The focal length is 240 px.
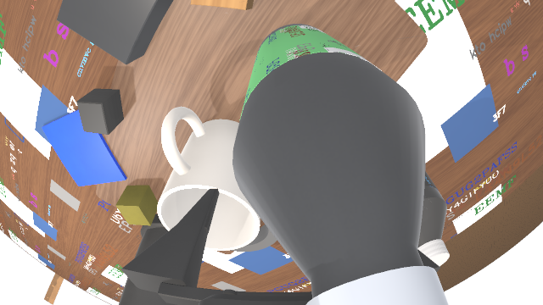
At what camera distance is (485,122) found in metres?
0.216

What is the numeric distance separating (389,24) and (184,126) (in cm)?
21.2

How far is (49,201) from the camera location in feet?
1.012

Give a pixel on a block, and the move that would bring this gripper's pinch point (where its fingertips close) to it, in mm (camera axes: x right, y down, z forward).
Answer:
(115, 24), offset (-121, -117, 0)

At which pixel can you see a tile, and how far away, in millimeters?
(82, 152), 237 millimeters

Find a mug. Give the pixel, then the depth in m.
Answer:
(206, 174), 0.157 m

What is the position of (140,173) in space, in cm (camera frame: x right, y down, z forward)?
(-15.9, 2.5, 26.1)

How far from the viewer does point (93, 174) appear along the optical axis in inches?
10.19

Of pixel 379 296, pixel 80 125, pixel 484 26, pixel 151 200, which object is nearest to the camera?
pixel 379 296

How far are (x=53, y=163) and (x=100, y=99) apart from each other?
7.90 inches

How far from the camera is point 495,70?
0.177 metres

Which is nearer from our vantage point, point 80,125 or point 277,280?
point 80,125

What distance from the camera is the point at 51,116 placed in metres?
0.211

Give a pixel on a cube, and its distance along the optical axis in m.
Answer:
(100,111), 0.176 m

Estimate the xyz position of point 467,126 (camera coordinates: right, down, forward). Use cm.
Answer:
(23.7, -3.1, 22.1)

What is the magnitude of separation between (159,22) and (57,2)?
13.2cm

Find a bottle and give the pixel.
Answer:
[336,169]

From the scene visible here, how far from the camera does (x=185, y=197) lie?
0.214 metres

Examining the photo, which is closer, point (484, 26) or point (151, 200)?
point (484, 26)

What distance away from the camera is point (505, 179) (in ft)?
0.907

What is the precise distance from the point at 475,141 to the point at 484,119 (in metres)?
0.033

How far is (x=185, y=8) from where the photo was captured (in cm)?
16.0
